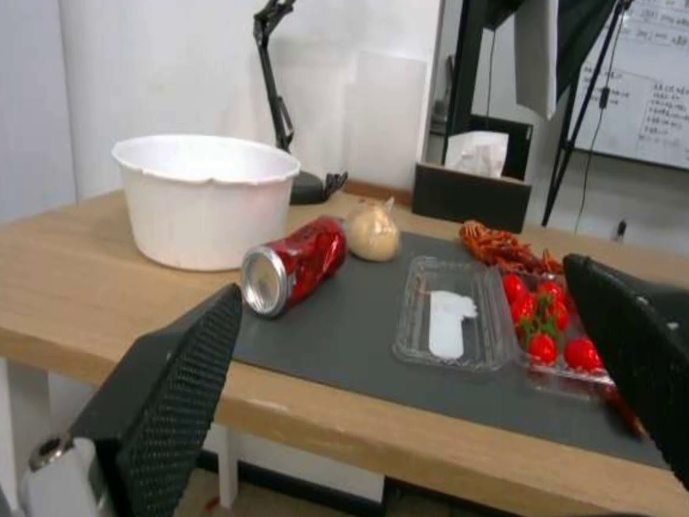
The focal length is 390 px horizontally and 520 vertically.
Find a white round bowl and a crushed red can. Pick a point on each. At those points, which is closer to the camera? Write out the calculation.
White round bowl: pixel (207, 197), depth: about 42.4 cm
Crushed red can: pixel (281, 271), depth: about 37.6 cm
Comparison: 37.6 < 42.4
Closer to the camera: crushed red can
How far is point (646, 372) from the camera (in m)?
0.087
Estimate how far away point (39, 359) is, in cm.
33.4
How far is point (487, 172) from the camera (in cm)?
81.3
